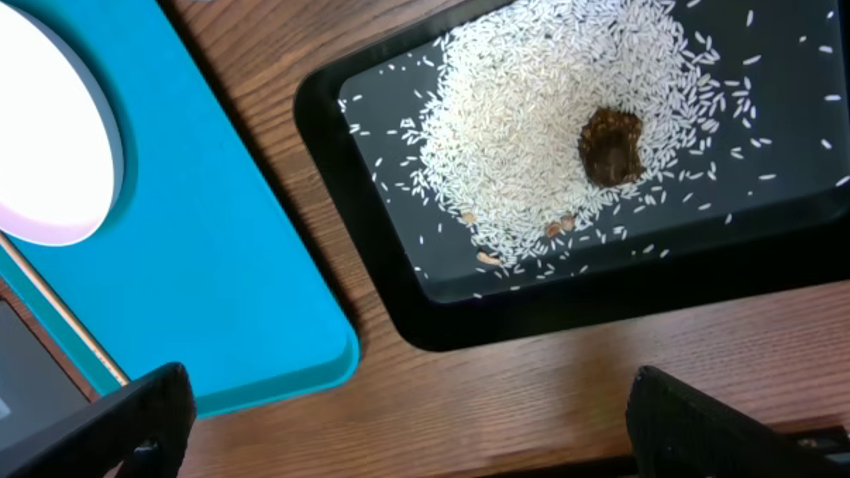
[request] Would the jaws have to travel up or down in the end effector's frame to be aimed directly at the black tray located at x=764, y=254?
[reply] Move down.
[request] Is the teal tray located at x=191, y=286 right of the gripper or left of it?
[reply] Left, no doubt.
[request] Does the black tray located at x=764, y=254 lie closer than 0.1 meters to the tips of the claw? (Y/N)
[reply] N
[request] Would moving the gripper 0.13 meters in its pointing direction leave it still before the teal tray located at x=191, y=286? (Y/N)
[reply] Y
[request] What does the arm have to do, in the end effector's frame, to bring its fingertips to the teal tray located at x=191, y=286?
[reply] Go 0.182 meters to the left, 0.135 meters down and 0.250 meters forward.
